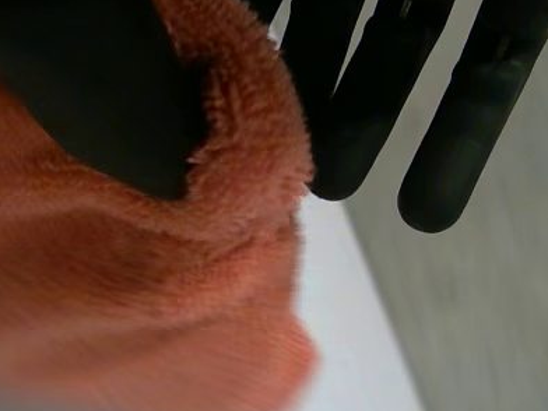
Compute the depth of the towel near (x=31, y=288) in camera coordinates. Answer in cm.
Approximately 13.6 cm
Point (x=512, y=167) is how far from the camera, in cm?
Approximately 57.3 cm
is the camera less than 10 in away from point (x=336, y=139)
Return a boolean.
True
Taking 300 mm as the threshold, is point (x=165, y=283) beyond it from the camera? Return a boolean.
False
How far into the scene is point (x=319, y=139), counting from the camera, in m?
Approximately 0.136 m
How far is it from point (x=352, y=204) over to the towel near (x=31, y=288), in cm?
Approximately 53.6 cm
